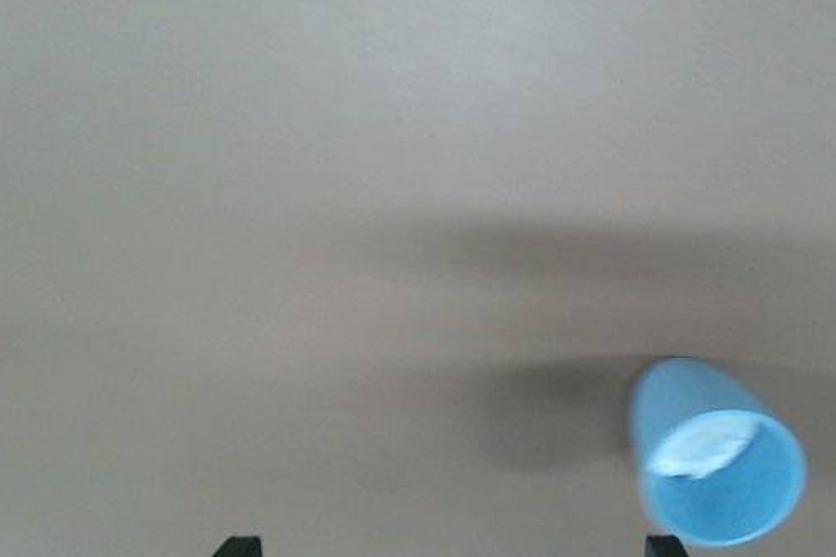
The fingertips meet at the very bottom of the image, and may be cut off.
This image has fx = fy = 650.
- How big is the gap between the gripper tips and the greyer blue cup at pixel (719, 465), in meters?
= 0.272
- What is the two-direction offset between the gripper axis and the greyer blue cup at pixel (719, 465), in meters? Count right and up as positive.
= 0.145, -0.055
